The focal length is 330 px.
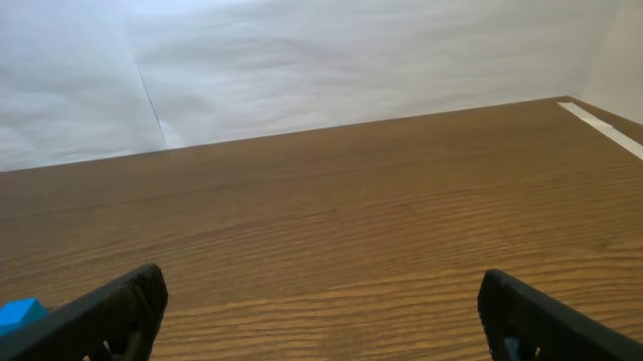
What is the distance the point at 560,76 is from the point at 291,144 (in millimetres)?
542

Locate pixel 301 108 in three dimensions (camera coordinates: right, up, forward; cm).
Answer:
(-3.4, 14.1, 61.4)

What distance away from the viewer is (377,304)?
29.4 centimetres

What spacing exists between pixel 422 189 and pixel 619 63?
1.653 ft

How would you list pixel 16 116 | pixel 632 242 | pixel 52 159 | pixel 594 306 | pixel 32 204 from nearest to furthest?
pixel 594 306, pixel 632 242, pixel 32 204, pixel 16 116, pixel 52 159

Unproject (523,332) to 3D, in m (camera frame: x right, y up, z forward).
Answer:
(0.048, -0.035, 0.076)

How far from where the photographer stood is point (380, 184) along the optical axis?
18.04 inches

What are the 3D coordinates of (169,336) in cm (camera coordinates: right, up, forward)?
(-13.2, -13.4, 28.6)

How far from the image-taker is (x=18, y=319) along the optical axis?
0.286 metres

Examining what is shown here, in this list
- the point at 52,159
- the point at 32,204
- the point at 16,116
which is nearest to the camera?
the point at 32,204

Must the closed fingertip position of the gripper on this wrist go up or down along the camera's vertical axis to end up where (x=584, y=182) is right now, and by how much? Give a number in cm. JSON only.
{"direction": "up", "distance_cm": 3.3}

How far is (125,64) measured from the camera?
1.768ft

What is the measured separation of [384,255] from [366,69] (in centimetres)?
37.2

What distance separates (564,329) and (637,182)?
490mm

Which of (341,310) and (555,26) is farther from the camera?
(555,26)

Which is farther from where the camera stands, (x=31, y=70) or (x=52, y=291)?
(x=31, y=70)

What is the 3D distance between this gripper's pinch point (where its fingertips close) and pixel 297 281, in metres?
0.237

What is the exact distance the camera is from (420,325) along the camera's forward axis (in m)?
0.274

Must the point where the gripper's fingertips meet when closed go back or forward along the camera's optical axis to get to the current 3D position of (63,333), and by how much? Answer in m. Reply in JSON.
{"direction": "back", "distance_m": 0.035}

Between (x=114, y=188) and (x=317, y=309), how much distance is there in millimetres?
411

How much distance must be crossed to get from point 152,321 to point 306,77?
54.3 cm

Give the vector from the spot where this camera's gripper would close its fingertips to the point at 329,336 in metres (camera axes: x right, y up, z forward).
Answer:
(0.007, -0.096, 0.173)

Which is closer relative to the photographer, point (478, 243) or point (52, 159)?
point (478, 243)

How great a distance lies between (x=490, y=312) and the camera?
9.1 centimetres

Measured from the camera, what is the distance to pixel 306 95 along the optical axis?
601 mm

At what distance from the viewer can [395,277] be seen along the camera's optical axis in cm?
31.9

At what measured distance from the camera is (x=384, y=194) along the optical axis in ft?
1.439
